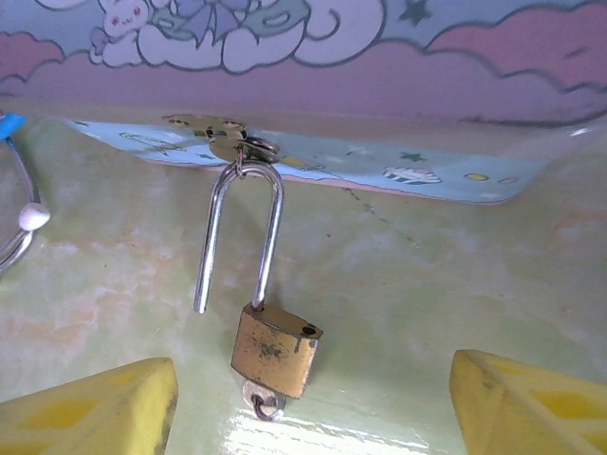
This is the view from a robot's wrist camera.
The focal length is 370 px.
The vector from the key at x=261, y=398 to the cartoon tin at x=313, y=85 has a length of 0.12m.
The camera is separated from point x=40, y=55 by 0.10m.
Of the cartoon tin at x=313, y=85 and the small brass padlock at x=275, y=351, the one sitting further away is the small brass padlock.
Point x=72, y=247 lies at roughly 0.19m from the camera.
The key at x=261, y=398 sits 0.14m from the camera.
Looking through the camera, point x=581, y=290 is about 0.12m away.
